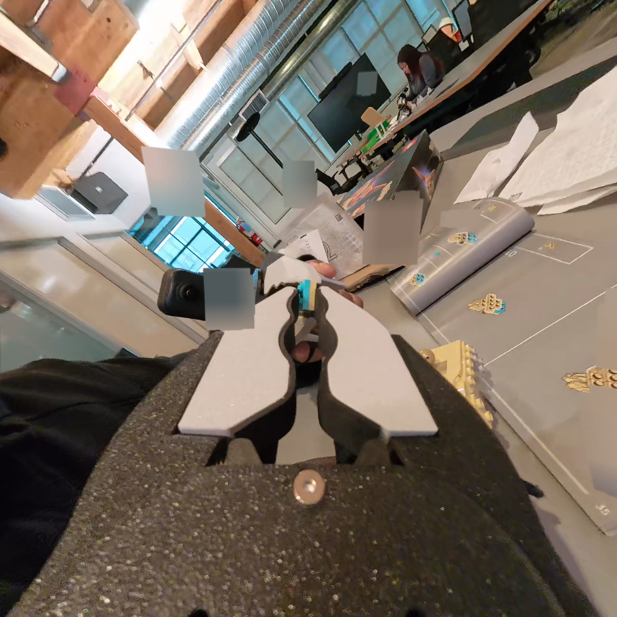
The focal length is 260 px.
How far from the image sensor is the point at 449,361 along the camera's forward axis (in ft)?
0.500

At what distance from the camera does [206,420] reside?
0.065m

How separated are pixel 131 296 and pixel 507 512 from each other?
371.9cm

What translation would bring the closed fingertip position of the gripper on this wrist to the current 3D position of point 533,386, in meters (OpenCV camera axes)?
(0.135, 0.056, 0.011)

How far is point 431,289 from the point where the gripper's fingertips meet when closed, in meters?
0.163

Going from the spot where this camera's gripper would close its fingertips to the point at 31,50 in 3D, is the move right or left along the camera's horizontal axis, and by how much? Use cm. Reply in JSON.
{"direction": "left", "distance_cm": 212.7}

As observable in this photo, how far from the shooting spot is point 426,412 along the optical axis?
68 mm

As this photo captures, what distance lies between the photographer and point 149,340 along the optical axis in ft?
9.012

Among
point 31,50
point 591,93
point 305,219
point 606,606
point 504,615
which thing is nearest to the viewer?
point 504,615

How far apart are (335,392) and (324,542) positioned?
3.4 cm

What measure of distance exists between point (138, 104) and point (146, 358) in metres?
4.274

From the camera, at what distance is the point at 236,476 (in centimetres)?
5.1

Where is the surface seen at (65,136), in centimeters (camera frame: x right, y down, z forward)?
(-242.4, -171.1, 257.8)

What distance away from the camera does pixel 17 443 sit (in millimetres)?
237

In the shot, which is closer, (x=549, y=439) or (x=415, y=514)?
(x=415, y=514)

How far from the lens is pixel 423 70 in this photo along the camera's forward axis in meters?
2.719

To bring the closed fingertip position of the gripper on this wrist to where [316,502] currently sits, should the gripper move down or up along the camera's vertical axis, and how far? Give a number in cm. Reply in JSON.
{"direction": "down", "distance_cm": 4.6}

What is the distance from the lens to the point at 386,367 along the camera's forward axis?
81 mm

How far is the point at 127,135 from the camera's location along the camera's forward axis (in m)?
2.596

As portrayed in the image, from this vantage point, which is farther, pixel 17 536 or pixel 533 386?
pixel 17 536

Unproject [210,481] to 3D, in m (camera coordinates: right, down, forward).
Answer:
(-0.019, 0.033, 0.050)

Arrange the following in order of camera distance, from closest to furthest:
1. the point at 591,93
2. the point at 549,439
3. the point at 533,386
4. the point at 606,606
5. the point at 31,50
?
the point at 606,606 → the point at 549,439 → the point at 533,386 → the point at 591,93 → the point at 31,50

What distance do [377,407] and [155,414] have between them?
0.190 feet

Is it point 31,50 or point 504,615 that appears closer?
point 504,615

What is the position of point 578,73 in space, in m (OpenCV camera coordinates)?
(0.398, -0.347, 0.382)

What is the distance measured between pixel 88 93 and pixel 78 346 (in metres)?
2.343

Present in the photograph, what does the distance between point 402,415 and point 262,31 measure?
5.617m
